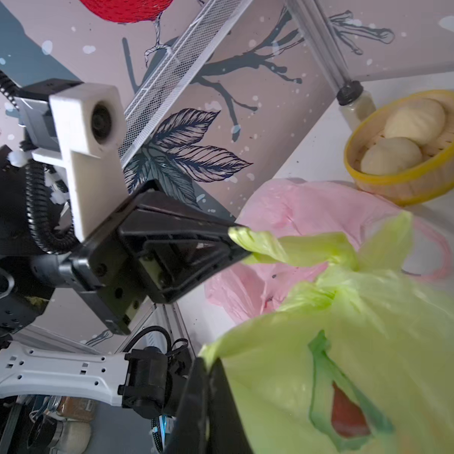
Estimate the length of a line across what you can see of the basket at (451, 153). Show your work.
True size ≈ 16.5 cm
Opposite edges: (395, 101), (432, 198)
Apparent size = √((432 - 395)² + (198 - 101)²) = 104 px
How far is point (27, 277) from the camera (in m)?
0.226
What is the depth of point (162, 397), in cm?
41.4
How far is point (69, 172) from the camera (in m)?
0.145
